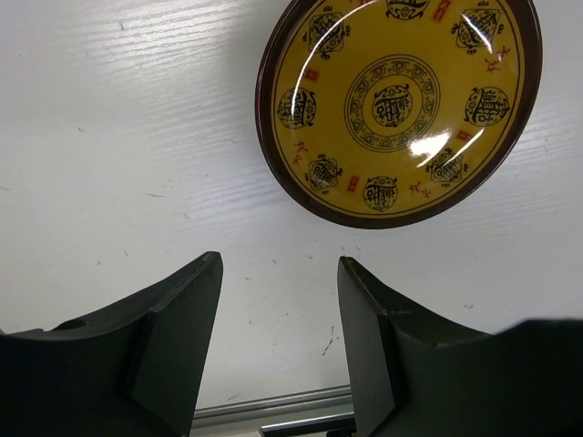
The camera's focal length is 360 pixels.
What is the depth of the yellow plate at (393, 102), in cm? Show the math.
True size ≈ 15.0 cm
Opposite edges: (256, 114), (529, 114)
Size in the image = 529 - 256 = 273 px
Depth = focal length × true size / size in the image = 360 × 15.0 / 273 = 19.8 cm
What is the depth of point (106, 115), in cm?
20.6
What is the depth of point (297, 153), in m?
0.207
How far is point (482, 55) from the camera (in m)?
0.186
